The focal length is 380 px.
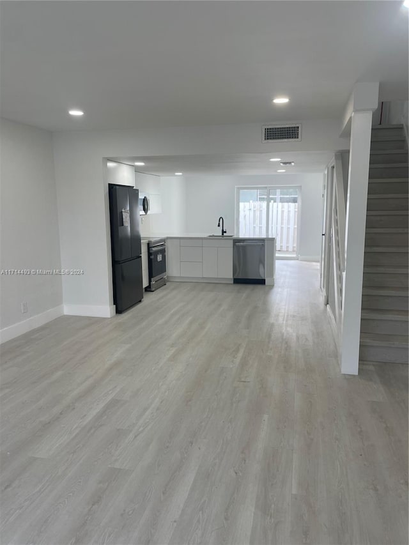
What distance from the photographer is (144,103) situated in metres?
3.52

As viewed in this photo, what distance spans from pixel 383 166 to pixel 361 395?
11.2 ft

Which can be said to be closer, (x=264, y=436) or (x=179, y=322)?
(x=264, y=436)

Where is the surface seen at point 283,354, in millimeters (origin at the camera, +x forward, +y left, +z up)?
(3871, -805, -840)

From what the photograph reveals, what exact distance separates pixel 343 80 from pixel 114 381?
3.08 m

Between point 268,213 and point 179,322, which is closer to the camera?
point 179,322

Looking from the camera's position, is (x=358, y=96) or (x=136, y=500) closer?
(x=136, y=500)

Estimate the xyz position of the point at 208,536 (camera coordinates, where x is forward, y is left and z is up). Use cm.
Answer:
(175, -2, -121)

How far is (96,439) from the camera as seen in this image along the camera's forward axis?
2.48 meters

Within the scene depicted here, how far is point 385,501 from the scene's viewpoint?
194 cm

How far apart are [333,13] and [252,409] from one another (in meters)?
2.52

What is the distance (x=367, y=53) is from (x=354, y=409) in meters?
2.45

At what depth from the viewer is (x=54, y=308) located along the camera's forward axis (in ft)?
16.9

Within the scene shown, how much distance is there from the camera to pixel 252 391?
310cm

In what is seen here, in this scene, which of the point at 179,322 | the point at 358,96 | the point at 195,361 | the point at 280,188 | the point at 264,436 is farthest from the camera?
the point at 280,188

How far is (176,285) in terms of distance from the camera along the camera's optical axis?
7.45 meters

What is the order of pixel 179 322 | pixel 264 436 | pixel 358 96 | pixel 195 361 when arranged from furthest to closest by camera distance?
1. pixel 179 322
2. pixel 195 361
3. pixel 358 96
4. pixel 264 436

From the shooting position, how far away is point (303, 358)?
149 inches

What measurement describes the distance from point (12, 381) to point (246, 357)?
2.16 m

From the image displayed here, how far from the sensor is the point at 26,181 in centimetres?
451

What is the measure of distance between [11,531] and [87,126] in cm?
408

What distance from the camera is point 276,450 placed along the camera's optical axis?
2348mm

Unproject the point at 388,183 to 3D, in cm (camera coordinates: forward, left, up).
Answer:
(497, -241, 117)
